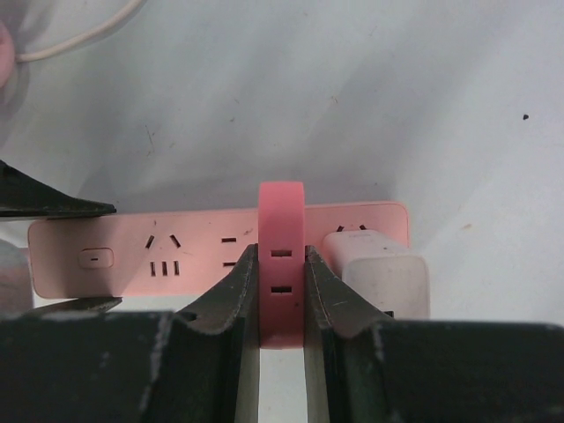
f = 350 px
In this photo, of point 99,289 and point 471,383, the one closer to the camera is point 471,383.
The Euclidean distance from point 368,315 to point 405,373 measures 0.047 m.
Point 99,289 and point 417,265 are 0.158 m apart.
From the viewpoint of this photo, point 45,66 is 0.189 m away.
Point 417,265 is at a depth of 0.129 m.
The distance from the camera to point 405,373 is 0.031 m.
Point 368,315 sits 0.077 m from the camera.
The camera sees point 312,143 at a depth of 0.193 m.
